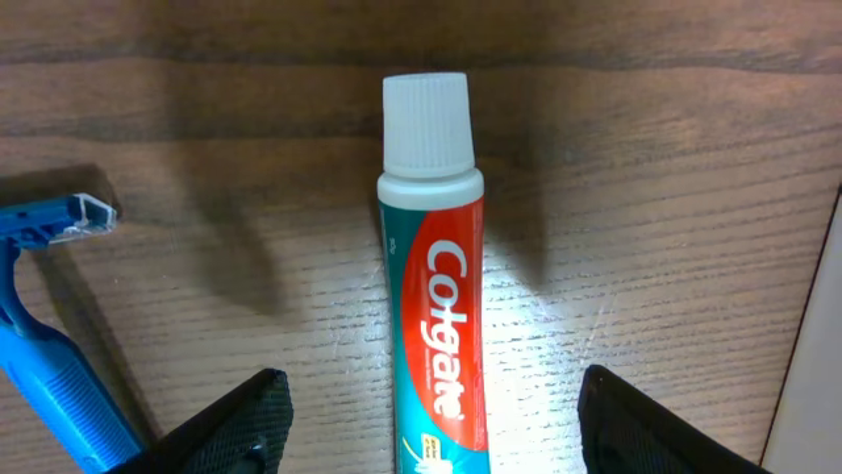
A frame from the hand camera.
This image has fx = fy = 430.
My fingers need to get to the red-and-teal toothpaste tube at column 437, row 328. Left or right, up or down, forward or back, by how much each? 0.4 cm to the right, 1.5 cm up, 0.3 cm forward
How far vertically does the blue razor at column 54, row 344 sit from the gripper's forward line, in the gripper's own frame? 0.9 cm up
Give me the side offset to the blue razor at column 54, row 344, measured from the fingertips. 8.1 cm to the left
